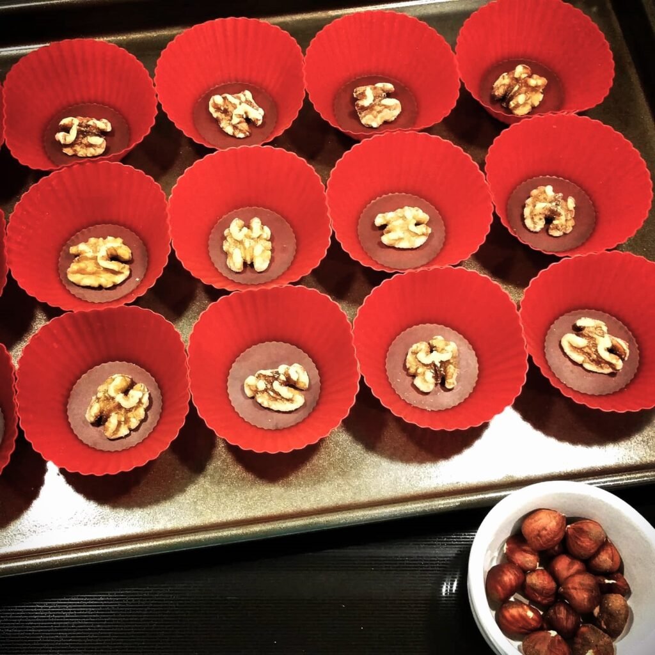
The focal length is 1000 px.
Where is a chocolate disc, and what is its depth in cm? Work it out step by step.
Position in the image: (577, 370)
Endpoints: (546, 334), (632, 377)
Size in pixels = sqrt((632 - 546)**2 + (377 - 334)**2) = 96 px
Real size ~ 4.5 cm
Depth = focal length * real size / size in pixels = 1000 * 4.5 / 96 = 46.9 cm
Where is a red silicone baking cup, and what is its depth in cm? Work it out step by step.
Position in the image: (276, 325)
Endpoints: (190, 369), (354, 353)
Size in pixels = sqrt((354 - 190)**2 + (369 - 353)**2) = 165 px
Real size ~ 7.3 cm
Depth = focal length * real size / size in pixels = 1000 * 7.3 / 165 = 44.2 cm
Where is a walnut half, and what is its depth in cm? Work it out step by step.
Position in the image: (595, 347)
Endpoints: (567, 333), (624, 361)
Size in pixels = sqrt((624 - 567)**2 + (361 - 333)**2) = 64 px
Real size ~ 2.9 cm
Depth = focal length * real size / size in pixels = 1000 * 2.9 / 64 = 45.3 cm
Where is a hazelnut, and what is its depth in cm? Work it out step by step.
Position in the image: (518, 618)
Endpoints: (496, 616), (540, 620)
Size in pixels = sqrt((540 - 496)**2 + (620 - 616)**2) = 44 px
Real size ~ 1.8 cm
Depth = focal length * real size / size in pixels = 1000 * 1.8 / 44 = 40.9 cm
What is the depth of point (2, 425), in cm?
43.9
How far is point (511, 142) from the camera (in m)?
0.483
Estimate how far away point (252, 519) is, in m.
0.434
